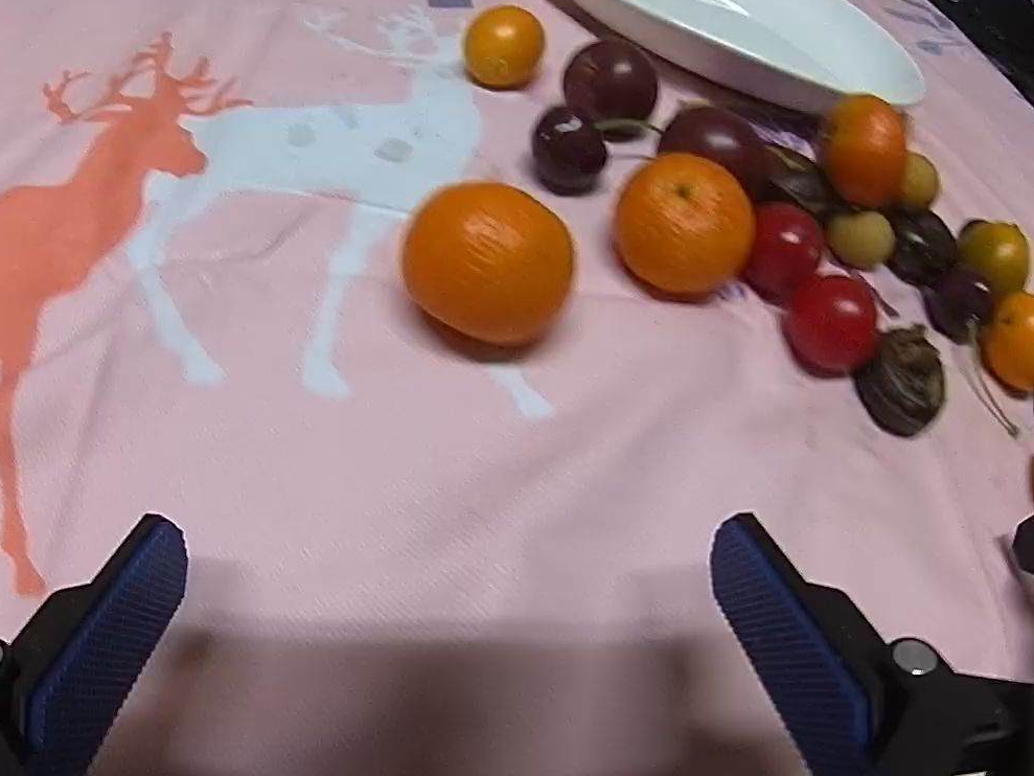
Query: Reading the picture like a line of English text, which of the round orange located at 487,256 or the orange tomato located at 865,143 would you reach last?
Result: the orange tomato
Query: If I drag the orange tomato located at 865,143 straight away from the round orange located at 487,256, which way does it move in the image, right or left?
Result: right
